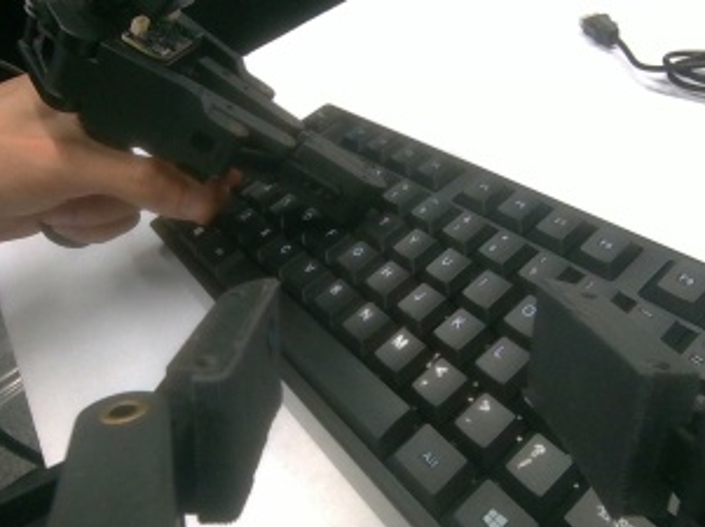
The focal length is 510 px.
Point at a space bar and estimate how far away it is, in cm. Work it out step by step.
Location: (368, 406)
Opposite edges: (321, 391), (354, 358)
Apparent size = √((354 − 321)² + (391 − 358)²) = 47 px
Physical size ≈ 1.6 cm
Depth = focal length × physical size / apparent size = 510 × 1.6 / 47 = 17.4 cm
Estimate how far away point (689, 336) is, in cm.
15.1
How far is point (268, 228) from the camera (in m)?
0.239
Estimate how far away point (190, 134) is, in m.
0.183
